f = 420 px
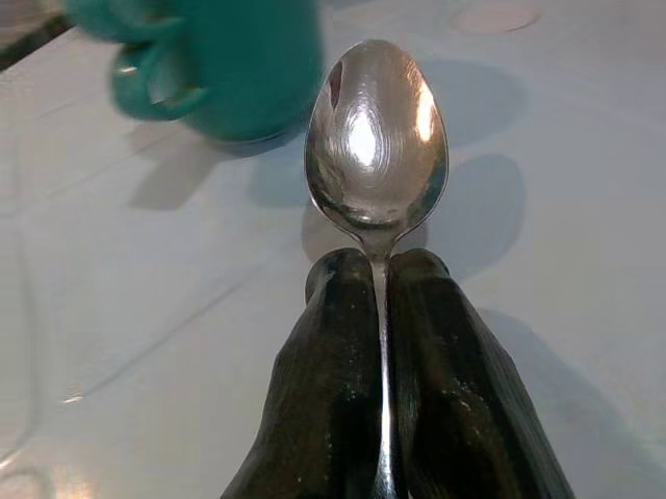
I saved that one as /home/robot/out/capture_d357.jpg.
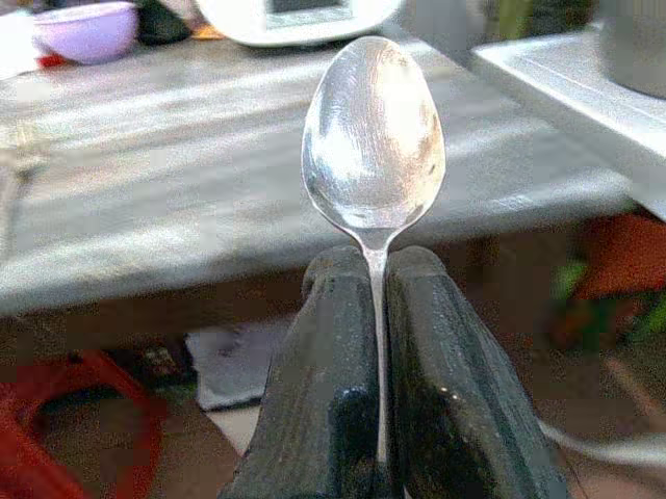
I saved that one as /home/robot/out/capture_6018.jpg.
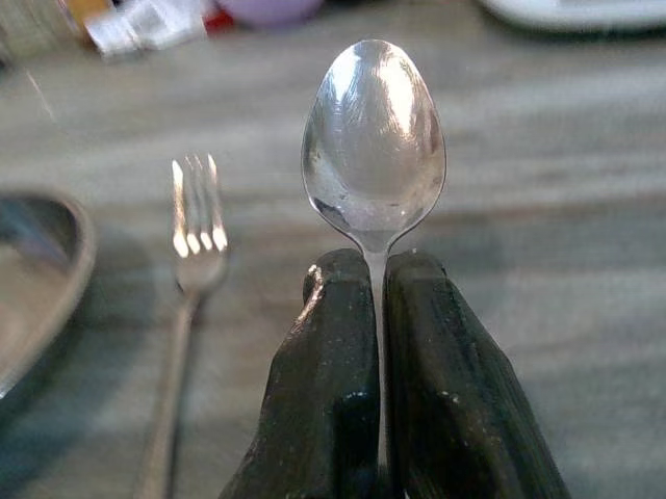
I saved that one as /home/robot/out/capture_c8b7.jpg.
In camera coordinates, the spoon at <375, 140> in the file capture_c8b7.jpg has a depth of 11.8 cm.
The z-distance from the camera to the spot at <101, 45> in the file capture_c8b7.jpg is 43.3 cm.
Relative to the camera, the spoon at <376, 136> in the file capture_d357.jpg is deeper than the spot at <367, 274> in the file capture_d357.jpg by 2.3 cm.
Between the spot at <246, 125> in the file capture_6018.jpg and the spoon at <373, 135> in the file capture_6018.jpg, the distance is 23.5 cm.
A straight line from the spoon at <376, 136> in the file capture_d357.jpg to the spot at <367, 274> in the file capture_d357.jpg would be 4.3 cm long.
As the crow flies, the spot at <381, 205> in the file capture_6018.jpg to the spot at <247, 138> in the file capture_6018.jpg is 21.9 cm.
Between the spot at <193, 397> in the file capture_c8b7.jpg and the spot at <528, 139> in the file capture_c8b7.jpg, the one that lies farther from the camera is the spot at <528, 139> in the file capture_c8b7.jpg.
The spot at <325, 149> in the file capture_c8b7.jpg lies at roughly 12.1 cm from the camera.
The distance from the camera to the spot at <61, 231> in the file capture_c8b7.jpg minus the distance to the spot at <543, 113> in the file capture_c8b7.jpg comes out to -5.5 cm.
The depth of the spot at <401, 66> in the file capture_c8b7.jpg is 12.1 cm.
